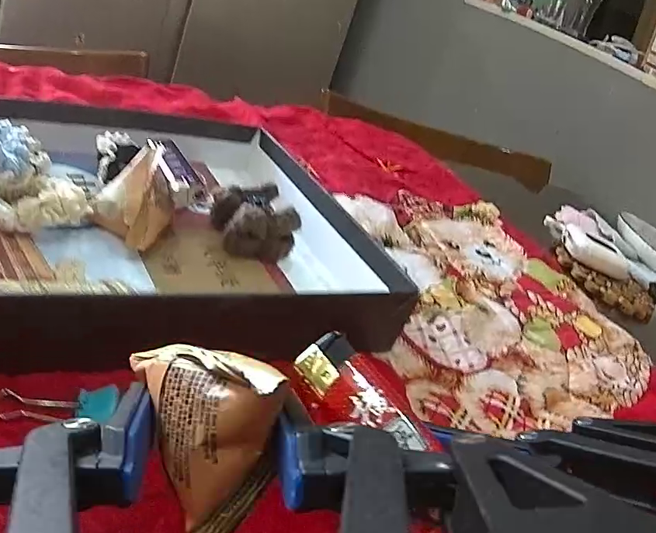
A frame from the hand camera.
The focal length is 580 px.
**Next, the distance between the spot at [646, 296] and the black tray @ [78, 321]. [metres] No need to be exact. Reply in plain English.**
From the spot at [646, 296] to the black tray @ [78, 321] it is 0.67 metres.

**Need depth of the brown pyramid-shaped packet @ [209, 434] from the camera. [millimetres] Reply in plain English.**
The brown pyramid-shaped packet @ [209, 434] has a depth from the camera of 125 millimetres.

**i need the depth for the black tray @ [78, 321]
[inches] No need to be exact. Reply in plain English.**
From where the picture was taken, the black tray @ [78, 321] is about 8 inches away.

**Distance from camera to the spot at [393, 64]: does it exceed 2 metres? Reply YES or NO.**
NO

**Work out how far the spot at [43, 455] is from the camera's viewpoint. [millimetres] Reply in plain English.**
Looking through the camera, the spot at [43, 455] is about 86 millimetres away.

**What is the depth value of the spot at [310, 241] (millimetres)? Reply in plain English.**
The camera is separated from the spot at [310, 241] by 381 millimetres.

